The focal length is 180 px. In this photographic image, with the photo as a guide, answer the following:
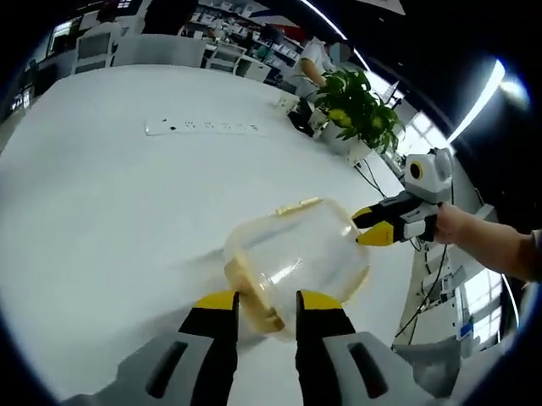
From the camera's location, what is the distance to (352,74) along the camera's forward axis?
1.476ft

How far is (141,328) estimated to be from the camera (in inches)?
4.07

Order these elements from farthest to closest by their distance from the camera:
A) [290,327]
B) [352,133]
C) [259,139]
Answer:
[352,133], [259,139], [290,327]

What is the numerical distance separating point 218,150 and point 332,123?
49.6 centimetres

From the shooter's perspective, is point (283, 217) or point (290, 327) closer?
point (290, 327)

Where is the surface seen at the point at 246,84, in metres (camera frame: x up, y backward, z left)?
(0.592, -0.691, 0.104)

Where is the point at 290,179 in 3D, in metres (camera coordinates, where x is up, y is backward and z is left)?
(0.059, -0.351, -0.043)

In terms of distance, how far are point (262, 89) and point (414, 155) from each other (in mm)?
807

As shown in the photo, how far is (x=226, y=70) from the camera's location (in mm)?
2224

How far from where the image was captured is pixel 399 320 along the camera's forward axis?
271 millimetres

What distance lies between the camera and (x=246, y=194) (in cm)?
26.7

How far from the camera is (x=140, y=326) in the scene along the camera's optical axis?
0.10 m

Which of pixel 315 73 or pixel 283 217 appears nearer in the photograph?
pixel 283 217

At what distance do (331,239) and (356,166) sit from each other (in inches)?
24.98

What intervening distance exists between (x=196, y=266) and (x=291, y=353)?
147mm

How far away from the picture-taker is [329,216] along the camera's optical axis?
0.20 meters

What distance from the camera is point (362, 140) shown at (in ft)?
1.81

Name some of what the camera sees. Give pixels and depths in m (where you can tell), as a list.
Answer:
- big round white table (102, 194)
- clear plastic food container (296, 258)
- white power strip (201, 128): 0.314 m
- leafy green potted plant (356, 101): 0.467 m
